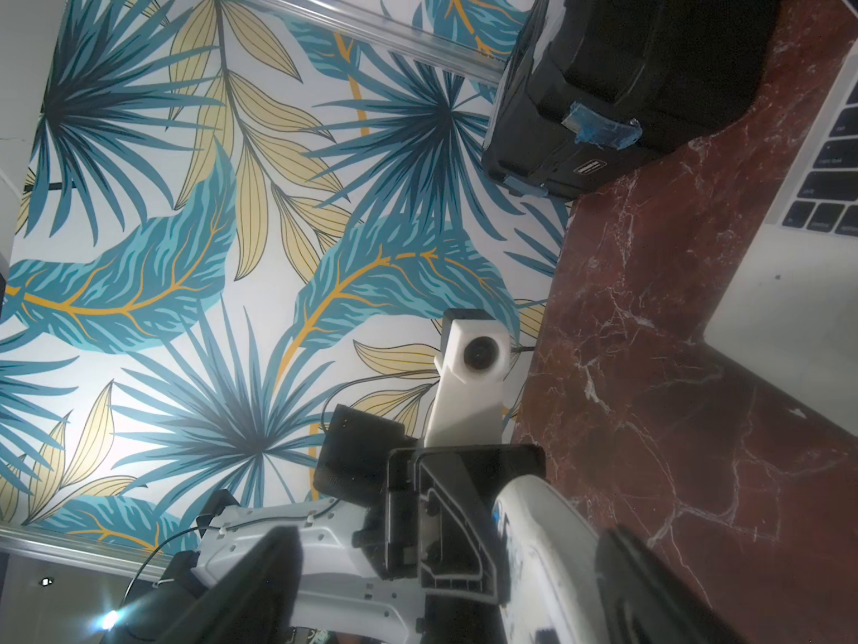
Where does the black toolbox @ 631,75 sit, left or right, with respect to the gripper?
right
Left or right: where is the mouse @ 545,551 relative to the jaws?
right
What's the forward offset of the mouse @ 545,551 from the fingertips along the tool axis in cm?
1.2
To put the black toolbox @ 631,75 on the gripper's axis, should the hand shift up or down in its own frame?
up
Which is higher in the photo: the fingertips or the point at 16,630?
the fingertips
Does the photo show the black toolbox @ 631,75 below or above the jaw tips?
above
